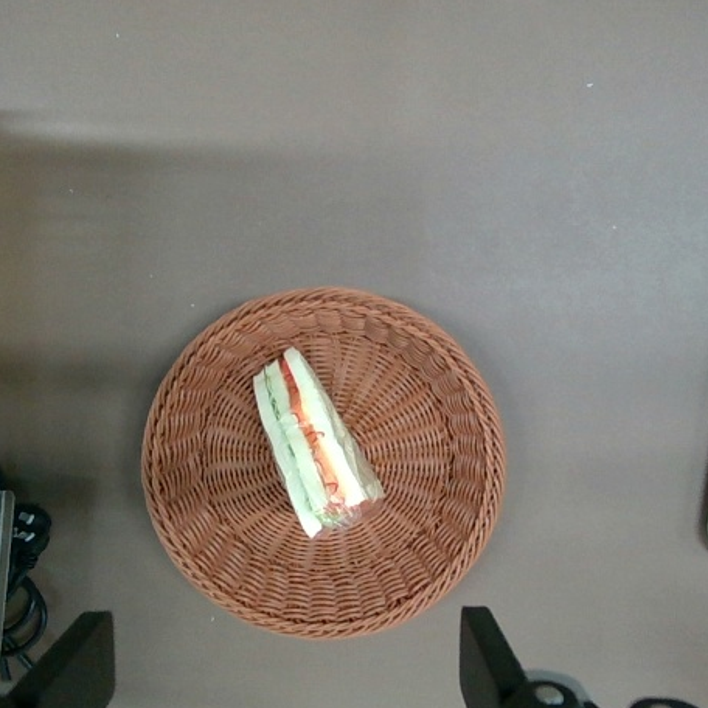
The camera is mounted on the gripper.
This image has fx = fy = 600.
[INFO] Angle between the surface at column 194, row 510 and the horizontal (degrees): 57 deg
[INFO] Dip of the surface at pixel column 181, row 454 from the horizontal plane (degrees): 59 deg
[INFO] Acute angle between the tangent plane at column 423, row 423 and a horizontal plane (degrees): 5 deg
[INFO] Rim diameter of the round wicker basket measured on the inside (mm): 275 mm
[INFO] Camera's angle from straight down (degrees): 6 deg
